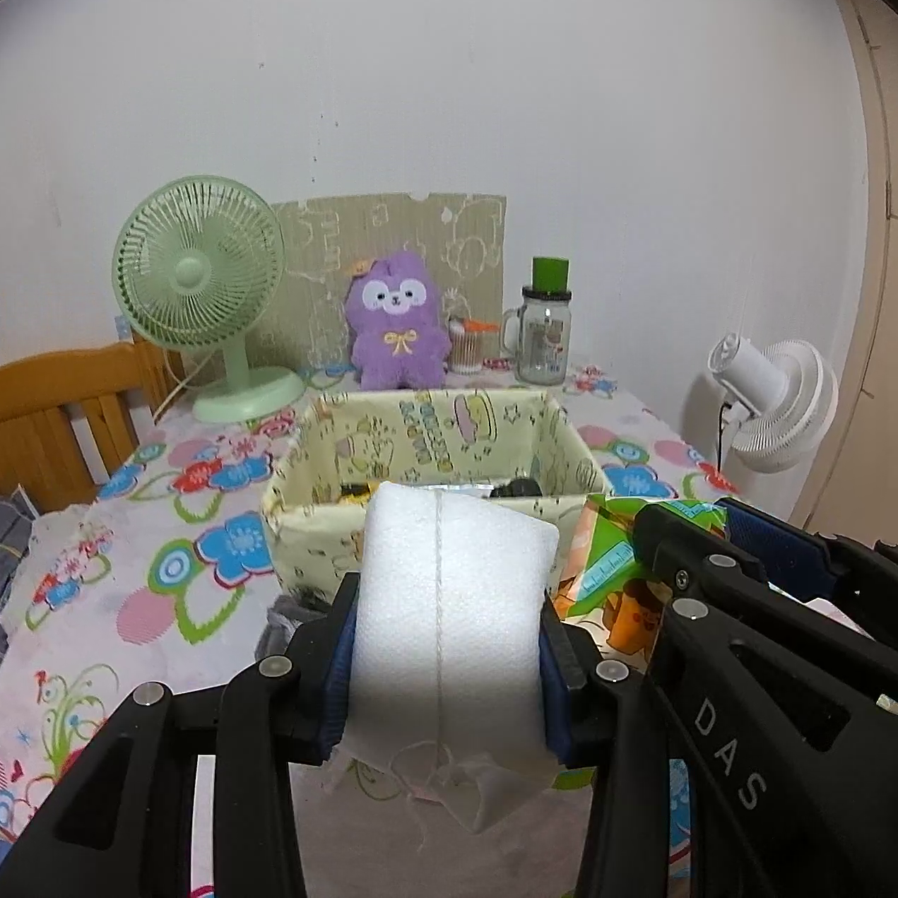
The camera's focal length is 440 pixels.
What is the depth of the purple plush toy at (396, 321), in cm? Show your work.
Physical size ≈ 12.3 cm
Endpoints: (352, 328), (439, 316)
Size in the image = √((439 − 352)² + (328 − 316)²) = 88 px
Depth = focal length × physical size / size in the image = 440 × 12.3 / 88 = 61.5 cm
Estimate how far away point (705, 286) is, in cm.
69.9
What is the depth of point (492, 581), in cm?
9.4
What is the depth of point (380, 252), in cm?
61.1
